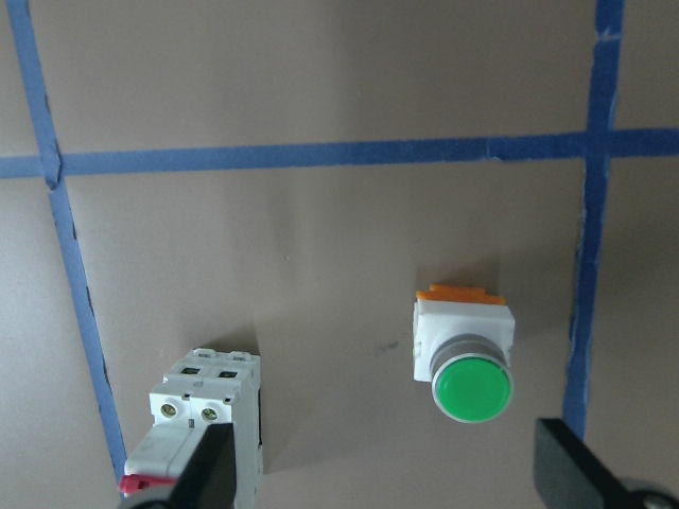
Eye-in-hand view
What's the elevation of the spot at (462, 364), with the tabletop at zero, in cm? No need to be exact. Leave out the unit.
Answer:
6
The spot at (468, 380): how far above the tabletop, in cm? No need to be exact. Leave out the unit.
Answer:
6
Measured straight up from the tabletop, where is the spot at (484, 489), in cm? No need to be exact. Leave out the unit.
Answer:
0
